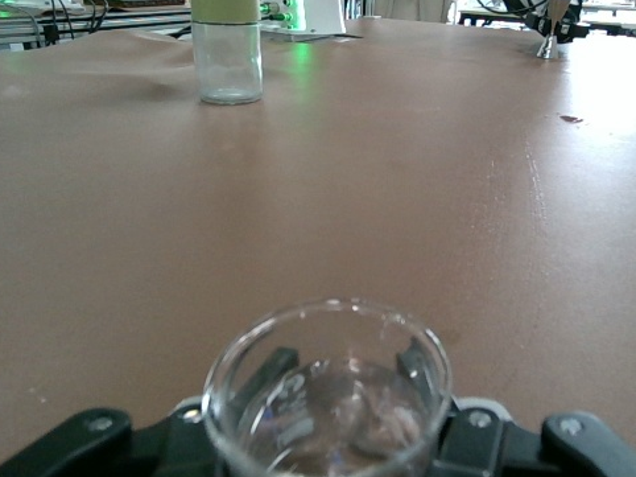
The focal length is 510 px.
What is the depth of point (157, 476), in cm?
10.1
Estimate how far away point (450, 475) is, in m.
0.091
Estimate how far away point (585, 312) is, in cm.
23.1
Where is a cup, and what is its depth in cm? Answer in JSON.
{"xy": [325, 406], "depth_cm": 14.4}
